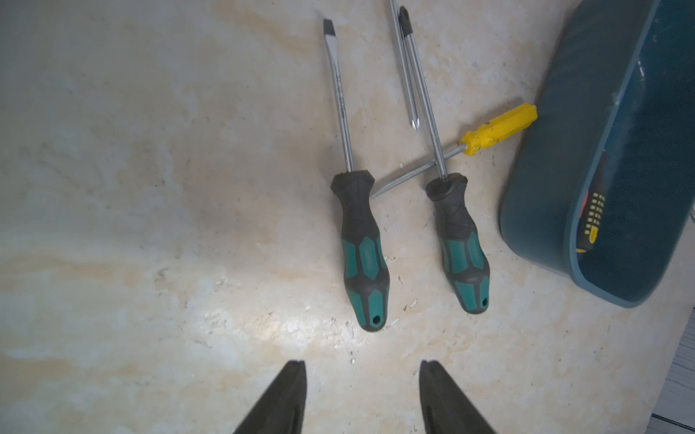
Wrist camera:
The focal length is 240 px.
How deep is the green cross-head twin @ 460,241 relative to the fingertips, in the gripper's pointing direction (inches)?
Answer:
3.6in.
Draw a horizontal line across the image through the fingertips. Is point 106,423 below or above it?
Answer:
Below.
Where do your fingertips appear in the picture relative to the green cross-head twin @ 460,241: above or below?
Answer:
Below.
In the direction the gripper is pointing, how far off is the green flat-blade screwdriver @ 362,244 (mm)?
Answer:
65mm.
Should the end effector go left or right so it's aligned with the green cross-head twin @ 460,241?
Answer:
Right.
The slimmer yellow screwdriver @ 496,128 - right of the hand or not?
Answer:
Yep.
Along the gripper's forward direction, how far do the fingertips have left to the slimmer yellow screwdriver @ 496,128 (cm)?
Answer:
13.5cm.
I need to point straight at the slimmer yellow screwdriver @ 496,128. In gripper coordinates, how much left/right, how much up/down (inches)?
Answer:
Right by 4.2in, up by 2.7in.
